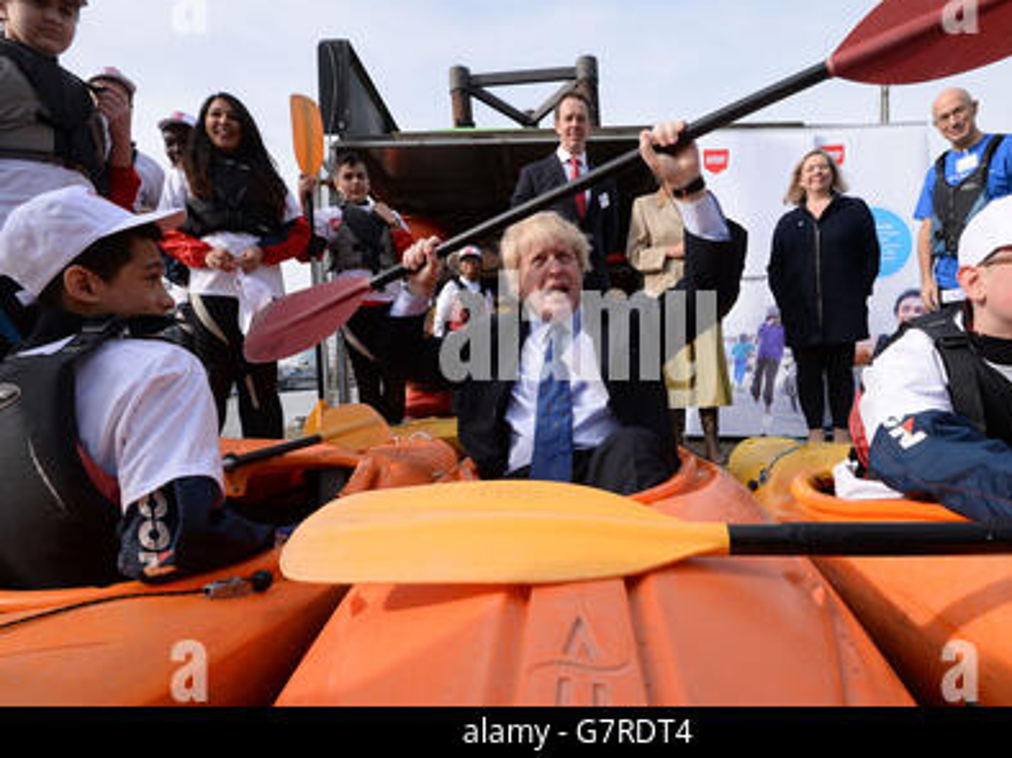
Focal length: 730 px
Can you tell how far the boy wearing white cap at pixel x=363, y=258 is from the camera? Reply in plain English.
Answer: The camera is 3.19 metres from the boy wearing white cap at pixel x=363, y=258.
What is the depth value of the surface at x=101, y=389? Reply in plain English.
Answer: It's roughly 1.11 metres from the lens.
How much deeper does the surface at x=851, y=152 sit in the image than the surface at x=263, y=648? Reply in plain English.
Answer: Just about 3.07 metres.
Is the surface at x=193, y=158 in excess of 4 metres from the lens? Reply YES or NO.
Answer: NO.
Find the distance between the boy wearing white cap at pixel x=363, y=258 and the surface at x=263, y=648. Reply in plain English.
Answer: Close to 2.34 metres.
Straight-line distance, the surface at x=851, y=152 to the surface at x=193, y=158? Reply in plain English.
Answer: Straight line: 3.39 metres.
